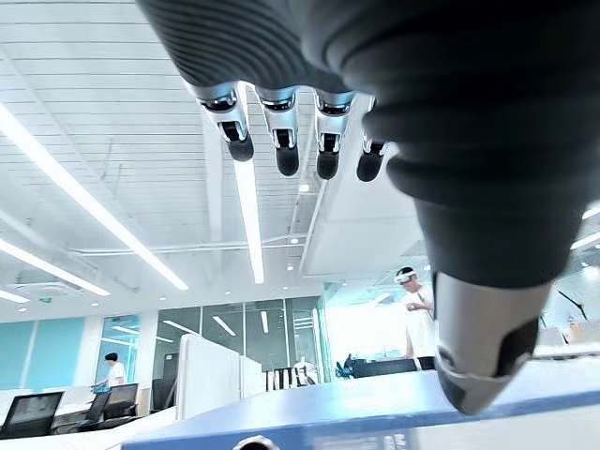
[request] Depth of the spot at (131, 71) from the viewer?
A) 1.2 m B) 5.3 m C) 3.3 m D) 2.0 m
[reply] D
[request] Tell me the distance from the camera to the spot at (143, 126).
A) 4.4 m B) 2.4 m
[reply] B
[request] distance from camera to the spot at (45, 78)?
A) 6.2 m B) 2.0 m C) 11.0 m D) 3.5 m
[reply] B
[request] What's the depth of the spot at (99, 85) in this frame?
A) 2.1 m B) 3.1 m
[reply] A
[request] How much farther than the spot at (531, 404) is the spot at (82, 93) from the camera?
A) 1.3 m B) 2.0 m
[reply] B
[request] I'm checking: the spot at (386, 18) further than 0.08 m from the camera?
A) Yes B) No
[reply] B
